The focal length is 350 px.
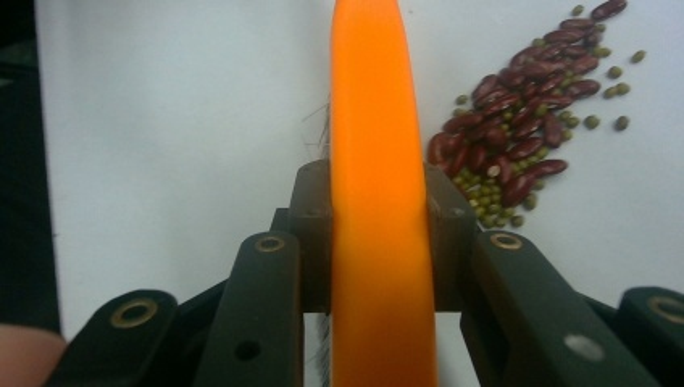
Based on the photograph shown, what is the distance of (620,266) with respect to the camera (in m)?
0.124

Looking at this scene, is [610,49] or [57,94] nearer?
[610,49]

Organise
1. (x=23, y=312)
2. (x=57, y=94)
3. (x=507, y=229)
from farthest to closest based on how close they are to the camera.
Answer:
(x=57, y=94)
(x=23, y=312)
(x=507, y=229)

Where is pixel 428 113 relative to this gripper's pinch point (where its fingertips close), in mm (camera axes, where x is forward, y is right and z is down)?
(48, 31, -43)

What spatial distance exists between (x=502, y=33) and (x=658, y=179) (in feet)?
0.305

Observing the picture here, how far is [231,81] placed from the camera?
188 millimetres

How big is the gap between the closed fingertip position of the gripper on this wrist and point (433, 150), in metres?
0.056

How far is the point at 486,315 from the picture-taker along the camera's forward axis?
0.067m

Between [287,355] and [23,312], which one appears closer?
[287,355]

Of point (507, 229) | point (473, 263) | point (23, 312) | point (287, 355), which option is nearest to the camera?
point (287, 355)

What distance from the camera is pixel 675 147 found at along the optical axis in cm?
13.7

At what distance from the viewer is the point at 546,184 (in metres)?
0.139

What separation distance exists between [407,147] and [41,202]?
0.192 metres

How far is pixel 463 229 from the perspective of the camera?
7.3cm

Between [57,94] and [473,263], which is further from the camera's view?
[57,94]

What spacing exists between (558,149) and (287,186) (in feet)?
0.380

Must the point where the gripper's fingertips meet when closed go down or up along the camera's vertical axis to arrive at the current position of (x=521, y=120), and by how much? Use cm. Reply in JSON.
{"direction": "up", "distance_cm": 3.8}

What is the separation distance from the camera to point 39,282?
0.522 ft

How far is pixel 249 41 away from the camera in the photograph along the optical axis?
197 millimetres

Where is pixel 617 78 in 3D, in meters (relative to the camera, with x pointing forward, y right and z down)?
(0.152, 0.121, -0.050)

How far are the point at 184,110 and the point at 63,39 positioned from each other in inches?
4.54

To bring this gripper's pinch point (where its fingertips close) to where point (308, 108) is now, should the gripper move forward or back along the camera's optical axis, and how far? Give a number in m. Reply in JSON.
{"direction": "forward", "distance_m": 0.060}

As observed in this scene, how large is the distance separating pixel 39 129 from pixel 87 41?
0.065 m

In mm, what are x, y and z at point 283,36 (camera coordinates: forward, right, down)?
(194, -32, -87)

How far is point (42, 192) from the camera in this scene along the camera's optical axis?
177 mm

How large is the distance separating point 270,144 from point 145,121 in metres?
0.074

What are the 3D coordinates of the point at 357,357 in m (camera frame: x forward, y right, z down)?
(0.067, 0.003, 0.032)
